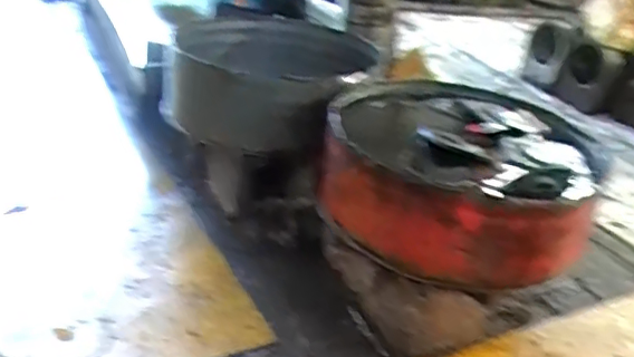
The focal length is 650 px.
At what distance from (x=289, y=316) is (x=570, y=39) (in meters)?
1.628

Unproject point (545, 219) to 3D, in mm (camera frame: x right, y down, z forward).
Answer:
(378, 68, 1082)

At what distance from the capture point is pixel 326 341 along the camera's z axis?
3.987 ft

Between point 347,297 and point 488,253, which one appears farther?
point 347,297

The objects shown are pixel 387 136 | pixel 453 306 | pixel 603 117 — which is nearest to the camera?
pixel 453 306

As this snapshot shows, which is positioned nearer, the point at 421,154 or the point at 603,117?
the point at 421,154

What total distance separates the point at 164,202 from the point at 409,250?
57.9cm

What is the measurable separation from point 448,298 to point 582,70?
1.566 metres

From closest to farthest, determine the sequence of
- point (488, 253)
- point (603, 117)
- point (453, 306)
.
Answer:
point (488, 253)
point (453, 306)
point (603, 117)

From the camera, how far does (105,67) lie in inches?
65.95

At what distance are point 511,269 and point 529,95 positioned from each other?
154.7 centimetres

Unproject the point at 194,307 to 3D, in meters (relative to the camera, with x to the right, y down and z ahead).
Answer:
(-0.230, 0.242, 1.227)

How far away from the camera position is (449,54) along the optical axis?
2598 mm

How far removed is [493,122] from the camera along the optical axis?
1289 mm

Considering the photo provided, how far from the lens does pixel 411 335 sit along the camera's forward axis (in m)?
1.218

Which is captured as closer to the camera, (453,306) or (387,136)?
(453,306)

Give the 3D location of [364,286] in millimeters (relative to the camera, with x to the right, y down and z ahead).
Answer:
(93, 212, 1285)

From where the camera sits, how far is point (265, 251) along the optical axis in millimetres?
1369

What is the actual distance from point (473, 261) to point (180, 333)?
1.701 feet

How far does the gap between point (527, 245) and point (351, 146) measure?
0.339 meters

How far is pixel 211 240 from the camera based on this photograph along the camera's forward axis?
4.431ft

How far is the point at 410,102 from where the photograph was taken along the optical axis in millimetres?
1326

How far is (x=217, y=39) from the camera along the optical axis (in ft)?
4.623
